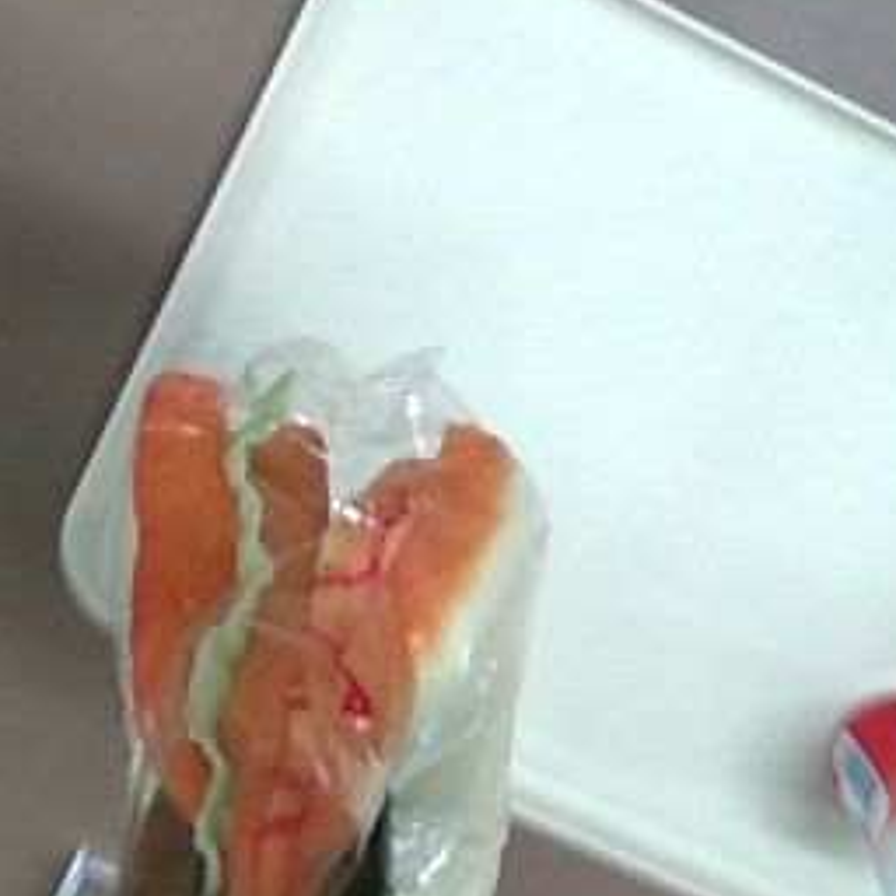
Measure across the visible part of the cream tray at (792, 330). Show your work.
Real size ≈ 26.8 cm
Edge pixels: (542, 832), (895, 127)
Size in the image = √((895 - 542)² + (832 - 127)²) = 788 px
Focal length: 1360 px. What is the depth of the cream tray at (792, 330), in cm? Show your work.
Depth = focal length × real size / size in the image = 1360 × 26.8 / 788 = 46.3 cm
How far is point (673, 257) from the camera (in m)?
0.437
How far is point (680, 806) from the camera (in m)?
0.474
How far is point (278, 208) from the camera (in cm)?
43.5
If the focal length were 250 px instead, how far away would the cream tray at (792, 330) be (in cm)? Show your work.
Depth = focal length × real size / size in the image = 250 × 26.8 / 788 = 8.5 cm
